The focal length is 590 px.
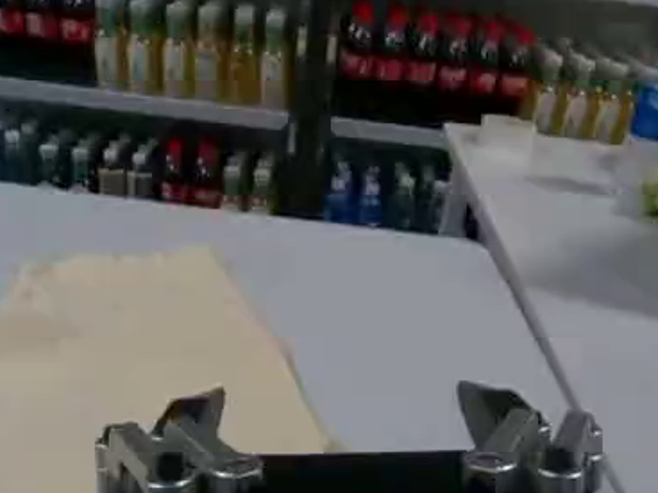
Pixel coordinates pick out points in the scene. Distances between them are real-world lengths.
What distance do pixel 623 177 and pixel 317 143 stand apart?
62.4cm

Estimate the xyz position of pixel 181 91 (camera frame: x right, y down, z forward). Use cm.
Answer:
(-32.9, -34.2, 133.7)

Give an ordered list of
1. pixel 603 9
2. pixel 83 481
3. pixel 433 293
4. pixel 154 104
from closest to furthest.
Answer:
pixel 83 481
pixel 433 293
pixel 154 104
pixel 603 9

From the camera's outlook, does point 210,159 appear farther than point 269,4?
No

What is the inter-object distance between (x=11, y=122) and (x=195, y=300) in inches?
48.72

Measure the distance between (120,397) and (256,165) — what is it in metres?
1.170

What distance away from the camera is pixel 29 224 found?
1.824ft

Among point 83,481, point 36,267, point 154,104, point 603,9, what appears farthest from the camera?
point 603,9

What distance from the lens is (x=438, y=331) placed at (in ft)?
1.585

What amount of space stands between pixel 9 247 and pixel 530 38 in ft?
3.908

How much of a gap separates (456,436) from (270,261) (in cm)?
25.0

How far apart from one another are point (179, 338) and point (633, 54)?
1559mm

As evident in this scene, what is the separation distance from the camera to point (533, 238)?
699 mm

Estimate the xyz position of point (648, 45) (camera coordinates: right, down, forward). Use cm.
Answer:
(85.2, -53.5, 159.5)

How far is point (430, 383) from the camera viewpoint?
0.420 m

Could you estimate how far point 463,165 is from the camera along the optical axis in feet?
3.089

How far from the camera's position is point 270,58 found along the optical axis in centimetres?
131.1

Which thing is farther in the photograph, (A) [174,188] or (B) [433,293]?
(A) [174,188]

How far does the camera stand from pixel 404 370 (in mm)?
429

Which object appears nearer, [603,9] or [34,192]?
[34,192]

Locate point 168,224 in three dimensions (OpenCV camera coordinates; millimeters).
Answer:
(-160, -22, 595)

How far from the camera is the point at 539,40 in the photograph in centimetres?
140.3

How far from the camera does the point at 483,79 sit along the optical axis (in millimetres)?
1325
